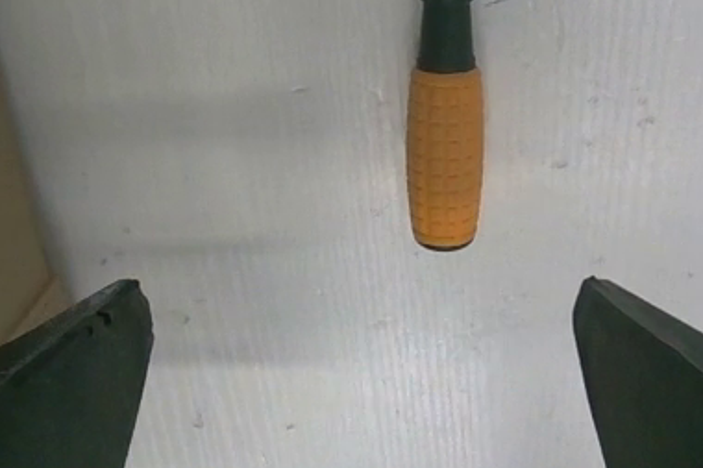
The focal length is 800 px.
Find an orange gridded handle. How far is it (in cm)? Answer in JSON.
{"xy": [443, 93], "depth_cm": 21.7}
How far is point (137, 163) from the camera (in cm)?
25.5
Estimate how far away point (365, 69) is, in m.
0.234
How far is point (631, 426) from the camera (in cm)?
11.6
